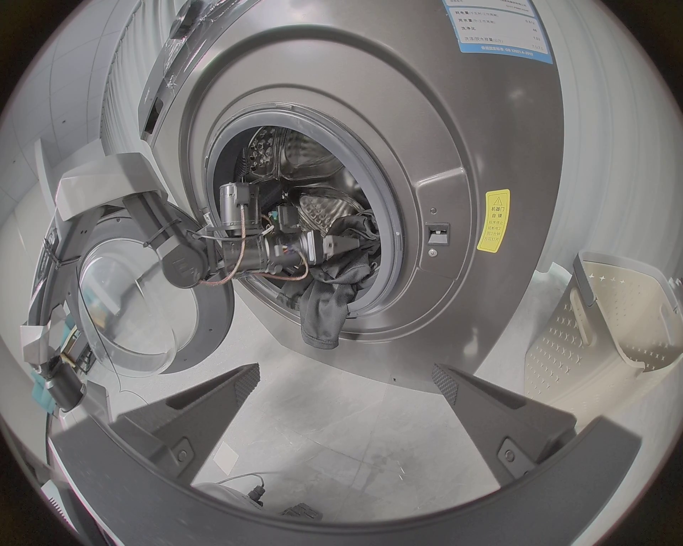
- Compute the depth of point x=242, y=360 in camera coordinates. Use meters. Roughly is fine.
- In camera coordinates, point x=242, y=360 has a depth of 0.66 m.
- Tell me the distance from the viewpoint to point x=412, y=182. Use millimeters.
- The depth of point x=412, y=182 is 136 mm.
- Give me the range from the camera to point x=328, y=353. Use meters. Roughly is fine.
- The camera sees point x=328, y=353 at a depth of 0.48 m.
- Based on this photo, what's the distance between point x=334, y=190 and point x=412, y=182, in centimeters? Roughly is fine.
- Measured point to point, point x=334, y=190 and point x=412, y=182 are 37 cm apart.
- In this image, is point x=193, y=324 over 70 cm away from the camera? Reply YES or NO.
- NO
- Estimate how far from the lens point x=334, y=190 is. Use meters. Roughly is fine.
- Point x=334, y=190 has a depth from the camera of 0.47 m.
